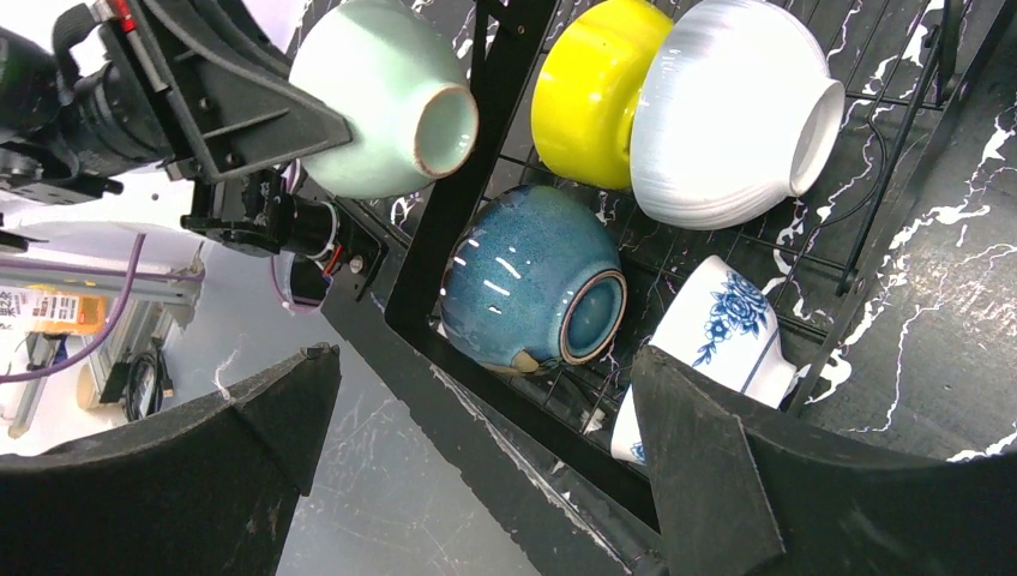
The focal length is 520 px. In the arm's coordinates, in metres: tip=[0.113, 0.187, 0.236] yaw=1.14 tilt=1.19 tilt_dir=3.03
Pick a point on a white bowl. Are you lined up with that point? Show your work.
White bowl: pixel (739, 111)
Where the gripper would land if lowered straight down: (718, 377)
Offset right in the image ≈ 0.053 m
Offset up in the image ≈ 0.110 m
Image right, in the arm's axes = (cos(yaw), sin(yaw)) = (cos(1.14), sin(1.14)) = (0.418, 0.909)
Image up, in the arm's axes = (-sin(yaw), cos(yaw)) = (-0.909, 0.418)
Move = offset right * image right + offset up * image up = 0.053 * (0.418, 0.909) + 0.110 * (-0.909, 0.418) = (-0.078, 0.094) m
Goal = tip + move = (0.113, 0.187) + (-0.078, 0.094) = (0.035, 0.281) m
Length of the move = sqrt((-0.078)^2 + 0.094^2) = 0.122 m
Lined up (within 0.02 m)? 0.122 >= 0.02, so no
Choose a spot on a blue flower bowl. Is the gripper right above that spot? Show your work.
Blue flower bowl: pixel (535, 291)
Where the gripper would land if lowered straight down: (718, 377)
Offset right in the image ≈ -0.057 m
Offset up in the image ≈ 0.045 m
Image right, in the arm's axes = (cos(yaw), sin(yaw)) = (cos(1.14), sin(1.14)) = (0.418, 0.909)
Image up, in the arm's axes = (-sin(yaw), cos(yaw)) = (-0.909, 0.418)
Move = offset right * image right + offset up * image up = -0.057 * (0.418, 0.909) + 0.045 * (-0.909, 0.418) = (-0.065, -0.033) m
Goal = tip + move = (0.113, 0.187) + (-0.065, -0.033) = (0.048, 0.154) m
Length of the move = sqrt((-0.065)^2 + (-0.033)^2) = 0.073 m
Lined up (within 0.02 m)? 0.073 >= 0.02, so no
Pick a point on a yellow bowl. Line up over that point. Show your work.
Yellow bowl: pixel (602, 54)
Where the gripper would land if lowered straight down: (718, 377)
Offset right in the image ≈ -0.010 m
Offset up in the image ≈ 0.166 m
Image right, in the arm's axes = (cos(yaw), sin(yaw)) = (cos(1.14), sin(1.14)) = (0.418, 0.909)
Image up, in the arm's axes = (-sin(yaw), cos(yaw)) = (-0.909, 0.418)
Move = offset right * image right + offset up * image up = -0.010 * (0.418, 0.909) + 0.166 * (-0.909, 0.418) = (-0.155, 0.060) m
Goal = tip + move = (0.113, 0.187) + (-0.155, 0.060) = (-0.042, 0.247) m
Length of the move = sqrt((-0.155)^2 + 0.060^2) = 0.166 m
Lined up to begin with (within 0.02 m)? 0.166 >= 0.02, so no
